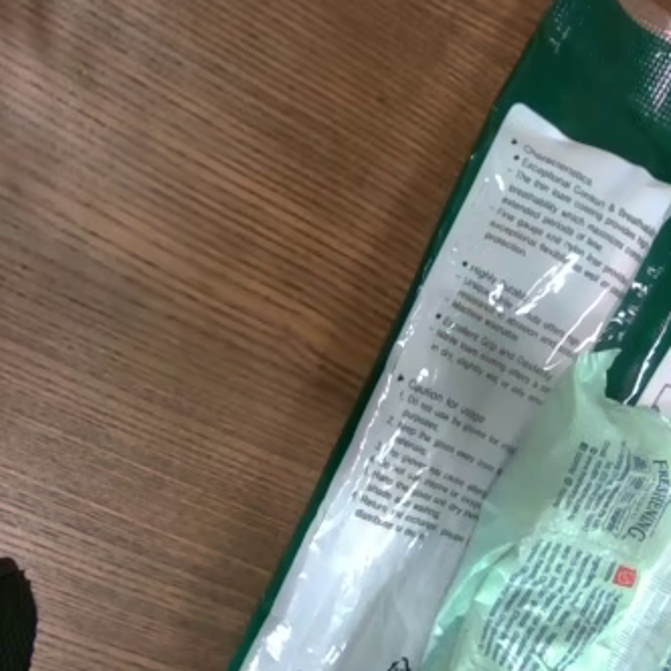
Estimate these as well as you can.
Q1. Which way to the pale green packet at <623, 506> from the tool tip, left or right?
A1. right

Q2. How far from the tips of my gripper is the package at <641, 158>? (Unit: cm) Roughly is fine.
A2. 14

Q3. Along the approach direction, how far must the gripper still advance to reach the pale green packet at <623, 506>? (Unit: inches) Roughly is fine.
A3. 2

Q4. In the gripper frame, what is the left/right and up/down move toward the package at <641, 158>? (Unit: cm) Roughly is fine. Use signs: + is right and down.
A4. (7, -4)

